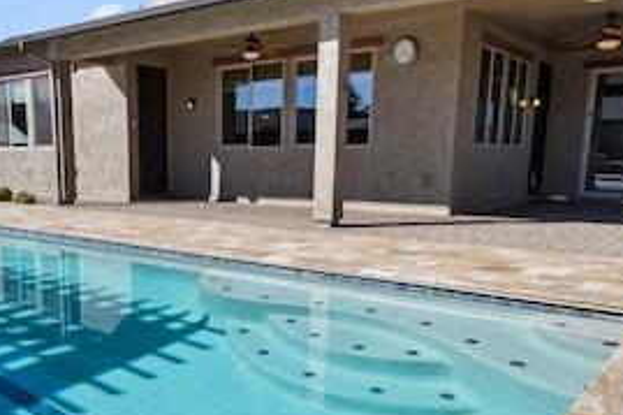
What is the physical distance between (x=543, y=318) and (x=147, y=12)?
7.75 meters

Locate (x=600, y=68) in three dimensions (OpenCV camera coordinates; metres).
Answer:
(5.26, -2.48, 13.73)

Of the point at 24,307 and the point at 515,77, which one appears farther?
the point at 515,77

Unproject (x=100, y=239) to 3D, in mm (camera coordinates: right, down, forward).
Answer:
(-2725, 419, 8078)

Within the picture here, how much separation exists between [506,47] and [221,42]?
4.97 meters

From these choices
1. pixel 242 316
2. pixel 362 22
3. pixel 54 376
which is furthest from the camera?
pixel 362 22

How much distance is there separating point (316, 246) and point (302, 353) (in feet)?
9.41

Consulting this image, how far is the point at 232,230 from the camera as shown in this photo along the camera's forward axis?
28.9ft

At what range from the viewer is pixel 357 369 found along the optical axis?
14.6 feet

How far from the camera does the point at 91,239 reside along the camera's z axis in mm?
8165

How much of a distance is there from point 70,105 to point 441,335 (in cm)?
968

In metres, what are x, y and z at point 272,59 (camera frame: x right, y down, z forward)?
(-0.81, -2.58, 12.17)

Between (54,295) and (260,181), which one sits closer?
(54,295)

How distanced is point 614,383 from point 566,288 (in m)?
2.24

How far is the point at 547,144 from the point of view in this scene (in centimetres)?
1427

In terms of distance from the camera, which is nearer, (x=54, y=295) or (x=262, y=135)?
(x=54, y=295)

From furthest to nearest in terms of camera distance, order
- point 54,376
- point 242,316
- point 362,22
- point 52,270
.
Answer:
1. point 362,22
2. point 52,270
3. point 242,316
4. point 54,376

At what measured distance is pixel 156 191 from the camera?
46.0 feet

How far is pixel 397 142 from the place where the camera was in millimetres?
10909

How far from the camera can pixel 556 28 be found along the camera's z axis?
1188 cm

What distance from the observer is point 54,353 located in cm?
455

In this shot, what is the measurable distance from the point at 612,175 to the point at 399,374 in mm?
11229

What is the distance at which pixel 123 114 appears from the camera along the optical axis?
42.6 feet
